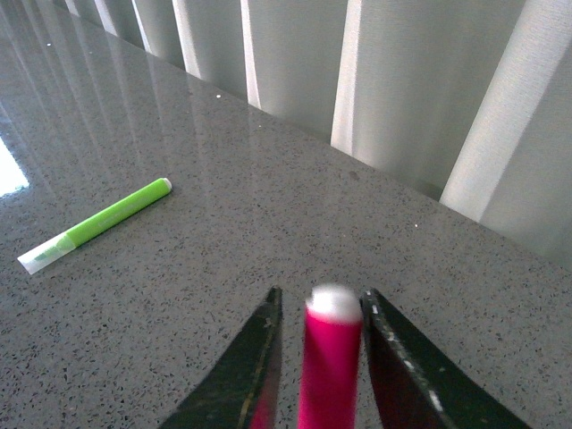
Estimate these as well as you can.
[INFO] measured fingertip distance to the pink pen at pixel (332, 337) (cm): 1.6
